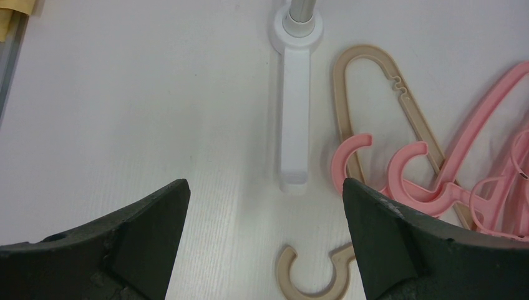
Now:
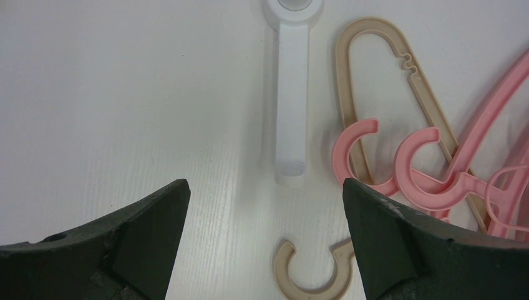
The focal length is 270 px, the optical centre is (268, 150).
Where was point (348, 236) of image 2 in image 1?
[346, 241]
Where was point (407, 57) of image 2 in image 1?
[397, 80]
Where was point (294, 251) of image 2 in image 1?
[295, 256]
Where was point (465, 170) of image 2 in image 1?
[452, 181]
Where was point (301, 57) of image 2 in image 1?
[303, 78]
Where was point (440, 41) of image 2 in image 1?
[426, 66]
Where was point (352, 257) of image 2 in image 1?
[351, 261]
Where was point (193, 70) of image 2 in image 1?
[205, 88]
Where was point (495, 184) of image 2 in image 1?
[479, 193]
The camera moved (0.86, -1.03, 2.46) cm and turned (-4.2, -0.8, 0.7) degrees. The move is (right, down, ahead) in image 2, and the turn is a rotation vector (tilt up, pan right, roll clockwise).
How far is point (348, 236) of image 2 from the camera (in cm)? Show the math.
In image 1: (346, 241)
Lens distortion: small
Corrected for the turn = (346, 241) rotated by (4.2, 0.8, -0.7) degrees = (349, 219)
Parallax in y = 219 - 236 = -17 px
Pixels from centre = 219 - 150 = 69 px
Depth = (focal length * move down - pixels from centre * move ahead) / parallax = (270 * (-1.03) - 69 * 2.46) / (-17) = (-278.1 - 169.74) / (-17) = -447.84 / (-17) = 26.3 cm
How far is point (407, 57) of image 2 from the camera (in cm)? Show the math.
In image 1: (397, 80)
Lens distortion: small
Corrected for the turn = (397, 80) rotated by (4.2, 0.8, -0.7) degrees = (404, 56)
Parallax in x = 404 - 407 = -3 px, too small to triangulate
Depth ≈ 28.4 cm
